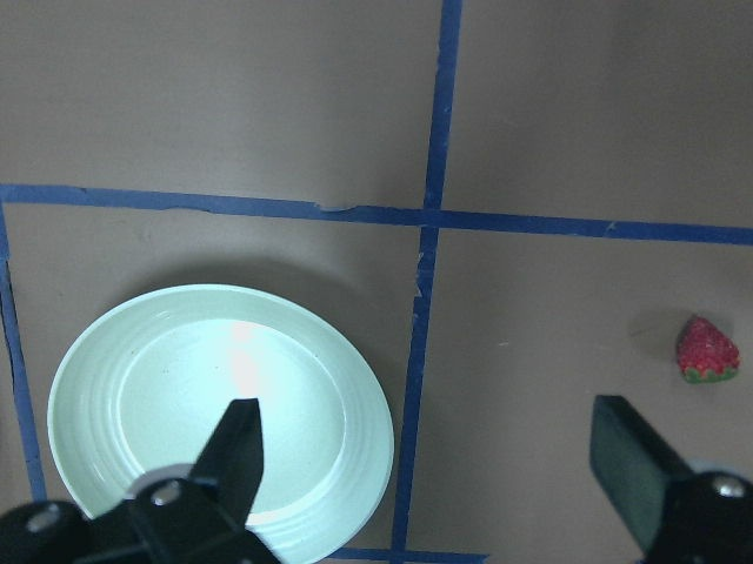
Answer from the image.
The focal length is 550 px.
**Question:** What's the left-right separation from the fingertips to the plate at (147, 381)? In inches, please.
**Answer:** 6.1 in to the left.

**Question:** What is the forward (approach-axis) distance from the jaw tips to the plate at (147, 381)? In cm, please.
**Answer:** ~15.1 cm.

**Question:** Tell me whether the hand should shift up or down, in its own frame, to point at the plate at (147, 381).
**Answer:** Down.

